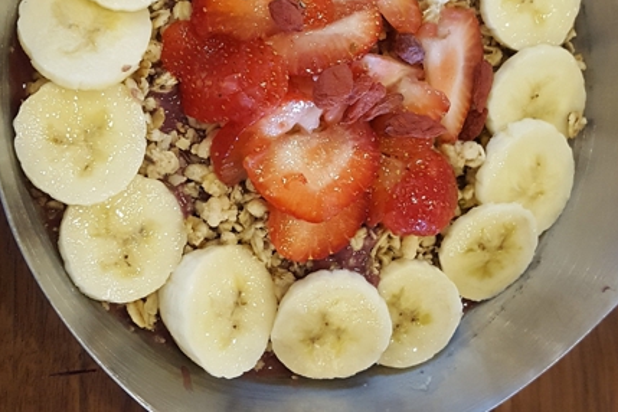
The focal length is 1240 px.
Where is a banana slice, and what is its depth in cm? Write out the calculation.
Pixel: (79, 36)
Edges: (20, 10), (139, 62)
Apparent size = sqrt((139 - 20)^2 + (62 - 10)^2) = 130 px
True size: about 3.1 cm
Depth = focal length * true size / apparent size = 1240 * 3.1 / 130 = 29.6 cm
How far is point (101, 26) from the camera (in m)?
0.297
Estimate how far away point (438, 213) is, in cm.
32.3
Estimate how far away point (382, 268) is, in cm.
33.0
